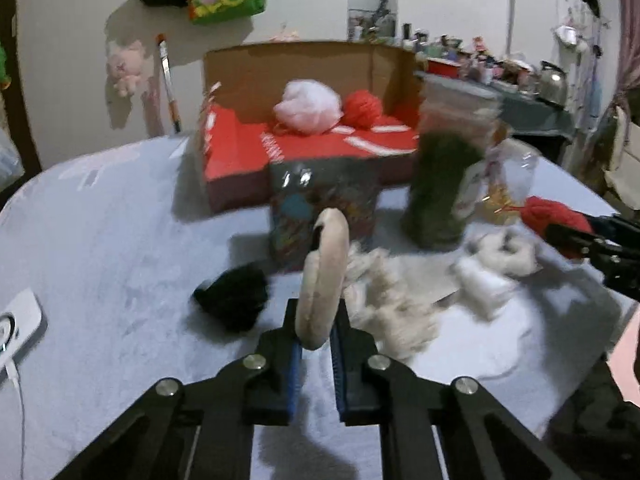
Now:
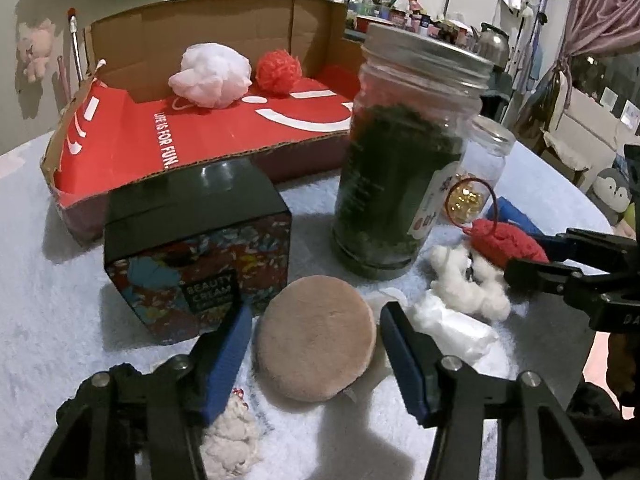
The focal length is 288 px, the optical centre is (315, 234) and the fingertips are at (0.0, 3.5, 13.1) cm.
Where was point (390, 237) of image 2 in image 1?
[440, 216]
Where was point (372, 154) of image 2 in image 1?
[429, 160]
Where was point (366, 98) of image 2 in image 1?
[424, 125]
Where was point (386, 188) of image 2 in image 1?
[436, 183]
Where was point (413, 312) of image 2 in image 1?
[454, 264]
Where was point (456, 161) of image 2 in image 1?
[480, 162]
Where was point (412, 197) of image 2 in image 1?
[453, 188]
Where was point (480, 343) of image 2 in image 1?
[501, 290]
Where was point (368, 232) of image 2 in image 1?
[427, 212]
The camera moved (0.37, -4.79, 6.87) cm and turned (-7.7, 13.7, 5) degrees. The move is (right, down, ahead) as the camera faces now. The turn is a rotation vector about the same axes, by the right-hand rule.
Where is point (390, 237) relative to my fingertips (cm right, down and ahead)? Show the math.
Match in image 1: (440, 216)
Lens distortion: small
Corrected for the turn = (440, 216) rotated by (7.7, -13.7, -5) degrees = (363, 172)
Shift in y = 172 - 237 = -65 px
Pixels from centre = 172 - 234 = -62 px
Depth = (focal length * move down - pixels from centre * move ahead) / shift = (288 * (-4.79) - (-62) * 6.87) / (-65) = (-1379.52 - (-425.94)) / (-65) = -953.58 / (-65) = 14.7 cm
Right of the camera = (x - centre x) * depth / focal length = (390 - 315) * 14.7 / 288 = 3.8 cm
Down from the camera = (y - centre y) * depth / focal length = (237 - 234) * 14.7 / 288 = 0.2 cm
From the fingertips = (right, down, depth) - fingertips = (3.8, 0.2, 14.7) - (0.0, 3.5, 13.1) = (3.8, -3.3, 1.6) cm
Between the fingers? no
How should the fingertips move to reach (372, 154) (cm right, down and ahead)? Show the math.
Match in image 1: (429, 160)
Lens distortion: too large to triangulate
Estimated depth: about 11.9 cm
Right of the camera: about 2.5 cm
Down from the camera: about -3.5 cm
From the fingertips = (right, down, depth) - fingertips = (2.5, -3.5, 11.9) - (0.0, 3.5, 13.1) = (2.5, -7.0, -1.2) cm
Between the fingers? no
